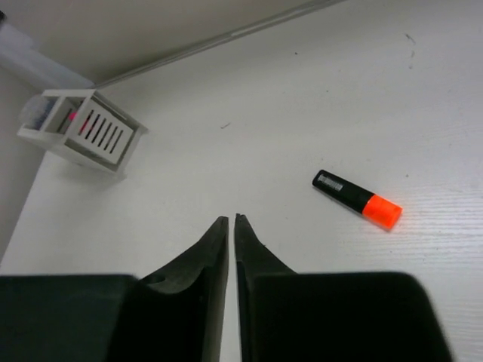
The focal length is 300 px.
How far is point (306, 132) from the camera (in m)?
0.42
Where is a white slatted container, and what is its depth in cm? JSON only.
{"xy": [84, 128], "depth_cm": 49.3}
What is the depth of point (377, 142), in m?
0.36
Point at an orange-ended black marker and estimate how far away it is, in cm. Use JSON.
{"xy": [379, 210], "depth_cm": 31.8}
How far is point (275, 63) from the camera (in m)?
0.50
